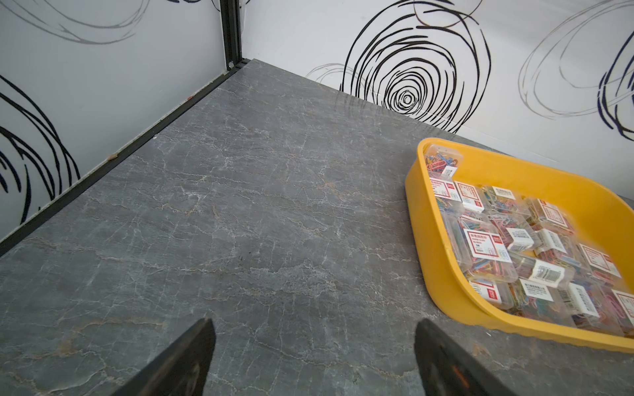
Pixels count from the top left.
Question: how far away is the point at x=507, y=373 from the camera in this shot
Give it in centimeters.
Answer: 23.4 centimeters.

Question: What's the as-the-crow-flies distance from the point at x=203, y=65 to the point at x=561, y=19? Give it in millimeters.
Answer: 678 millimeters.

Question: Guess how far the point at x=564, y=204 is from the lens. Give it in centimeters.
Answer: 39.0 centimeters.

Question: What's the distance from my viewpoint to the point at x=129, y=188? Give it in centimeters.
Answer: 26.9 centimeters.

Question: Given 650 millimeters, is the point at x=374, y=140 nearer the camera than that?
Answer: Yes.

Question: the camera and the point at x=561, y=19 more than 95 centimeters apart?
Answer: No.

